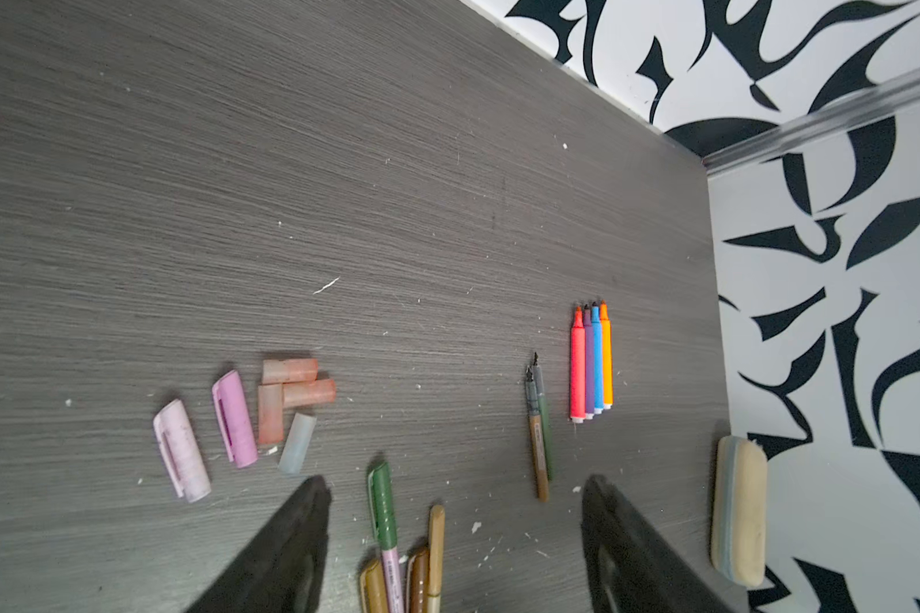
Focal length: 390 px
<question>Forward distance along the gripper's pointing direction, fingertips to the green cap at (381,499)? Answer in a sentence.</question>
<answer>The axial distance from the jaws to the green cap at (381,499) is 13 cm.</answer>
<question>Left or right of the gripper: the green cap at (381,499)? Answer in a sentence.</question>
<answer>With the gripper as reference, the green cap at (381,499) sits to the left.</answer>
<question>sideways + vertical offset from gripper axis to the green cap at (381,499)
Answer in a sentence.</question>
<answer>The sideways and vertical offset from the gripper's axis to the green cap at (381,499) is 5 cm left and 19 cm down.</answer>
